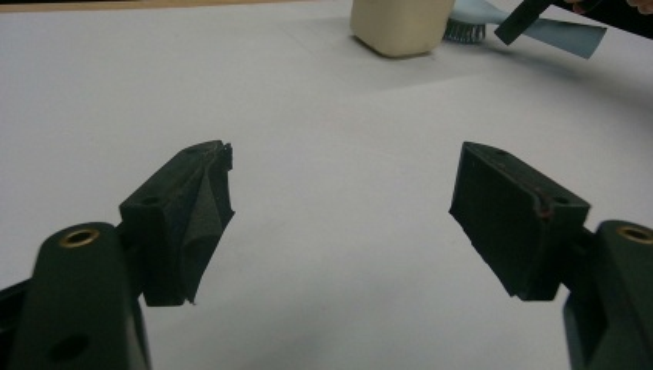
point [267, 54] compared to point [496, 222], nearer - point [496, 222]
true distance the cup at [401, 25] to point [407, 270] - 9.6 inches
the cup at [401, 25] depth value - 12.1 inches
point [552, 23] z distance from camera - 13.6 inches
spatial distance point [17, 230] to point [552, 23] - 18.2 inches
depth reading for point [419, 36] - 12.7 inches
